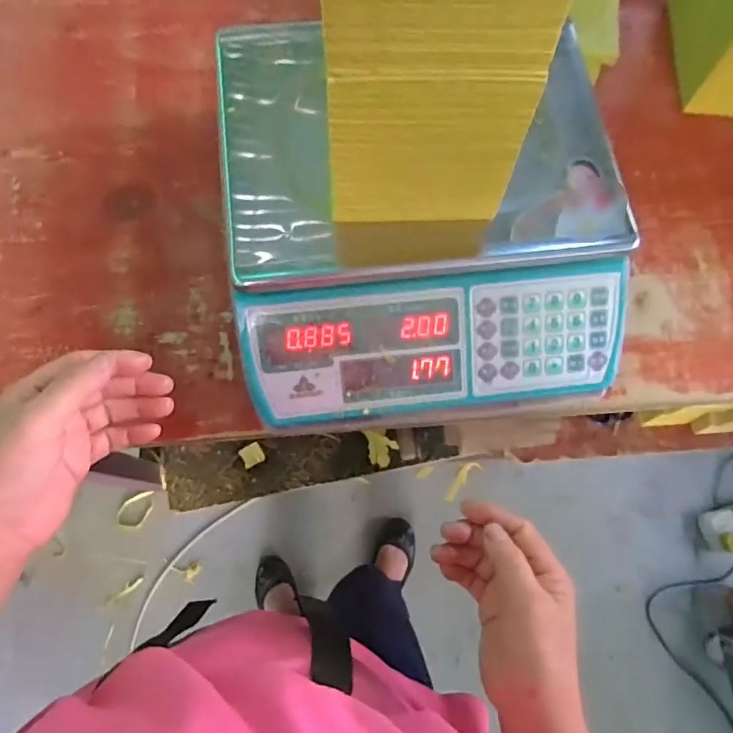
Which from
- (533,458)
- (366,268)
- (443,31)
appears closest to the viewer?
(443,31)

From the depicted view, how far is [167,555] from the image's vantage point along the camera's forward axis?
117.6 centimetres

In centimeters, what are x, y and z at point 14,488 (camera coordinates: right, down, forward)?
(-19.2, 6.6, 27.8)

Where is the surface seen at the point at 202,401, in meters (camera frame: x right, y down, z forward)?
(-0.138, 0.029, 0.427)

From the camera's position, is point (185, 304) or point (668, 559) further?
point (668, 559)

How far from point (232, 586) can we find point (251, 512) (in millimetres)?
167

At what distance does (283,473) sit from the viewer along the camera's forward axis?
3.059 ft

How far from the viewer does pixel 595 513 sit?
1.271 metres

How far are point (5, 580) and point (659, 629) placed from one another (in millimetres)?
1382

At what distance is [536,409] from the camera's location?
1.417 feet

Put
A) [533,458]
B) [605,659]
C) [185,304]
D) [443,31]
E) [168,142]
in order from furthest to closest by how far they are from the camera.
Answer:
[605,659] → [533,458] → [168,142] → [185,304] → [443,31]

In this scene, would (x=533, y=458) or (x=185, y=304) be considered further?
(x=533, y=458)

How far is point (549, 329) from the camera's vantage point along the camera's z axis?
39.5 cm

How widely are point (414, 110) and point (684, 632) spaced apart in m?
1.383

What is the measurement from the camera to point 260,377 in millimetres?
381

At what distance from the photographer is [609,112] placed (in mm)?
537

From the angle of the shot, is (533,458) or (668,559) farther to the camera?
(668,559)

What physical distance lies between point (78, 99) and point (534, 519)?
123.5 centimetres

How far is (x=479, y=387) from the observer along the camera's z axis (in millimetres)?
399

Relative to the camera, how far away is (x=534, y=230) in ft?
1.214

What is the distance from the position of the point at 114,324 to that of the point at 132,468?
0.532m

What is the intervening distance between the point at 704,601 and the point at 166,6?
1505 millimetres

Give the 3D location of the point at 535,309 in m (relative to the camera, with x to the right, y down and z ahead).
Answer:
(0.130, -0.044, 0.390)
